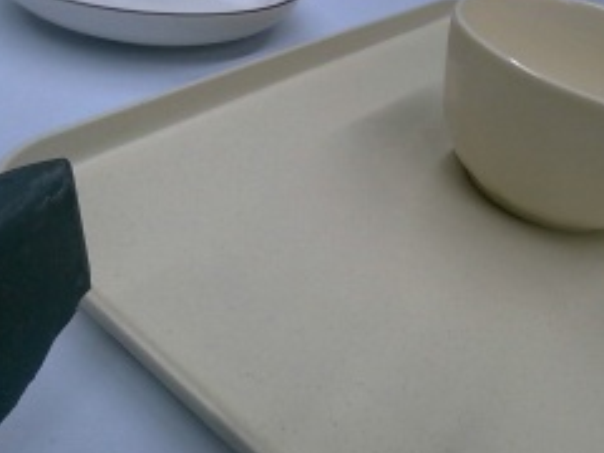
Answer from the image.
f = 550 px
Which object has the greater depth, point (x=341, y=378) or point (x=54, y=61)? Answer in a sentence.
That would be point (x=54, y=61).
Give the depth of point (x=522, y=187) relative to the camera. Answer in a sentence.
The camera is 19.6 cm from point (x=522, y=187).
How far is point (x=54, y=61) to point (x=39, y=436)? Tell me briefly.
About 19.7 cm.
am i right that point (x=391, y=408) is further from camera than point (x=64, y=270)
Yep.
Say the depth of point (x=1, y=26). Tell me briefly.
28.4 cm or so.
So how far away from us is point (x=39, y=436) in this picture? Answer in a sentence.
It's 12.6 cm away.
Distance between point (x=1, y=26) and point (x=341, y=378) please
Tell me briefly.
Around 26.2 cm.
